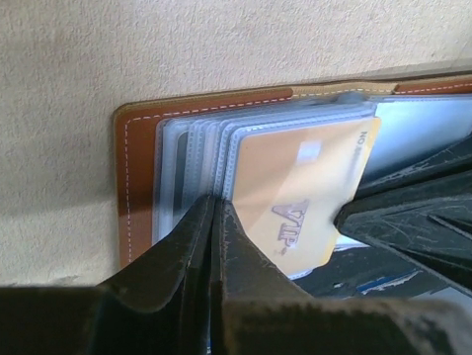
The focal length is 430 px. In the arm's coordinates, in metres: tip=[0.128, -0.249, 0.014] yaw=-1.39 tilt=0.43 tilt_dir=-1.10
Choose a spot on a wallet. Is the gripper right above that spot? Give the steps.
Wallet: at (138, 117)
Going straight down, the gripper lands at: (202, 183)
Gap right in the picture ≈ -0.019 m
Gap up in the picture ≈ 0.040 m
Picture right, in the arm's axes = (cos(yaw), sin(yaw)) = (cos(-1.39), sin(-1.39)) = (0.180, -0.984)
Picture up, in the arm's axes = (-sin(yaw), cos(yaw)) = (0.984, 0.180)
Move = gap right × picture right + gap up × picture up = -0.019 × (0.180, -0.984) + 0.040 × (0.984, 0.180) = (0.036, 0.026) m
Target = tip + move = (0.128, -0.249) + (0.036, 0.026) = (0.164, -0.223) m
Distance to move = √(0.036² + 0.026²) = 0.044 m
Lined up (within 0.02 m)? 0.044 ≥ 0.02, so no
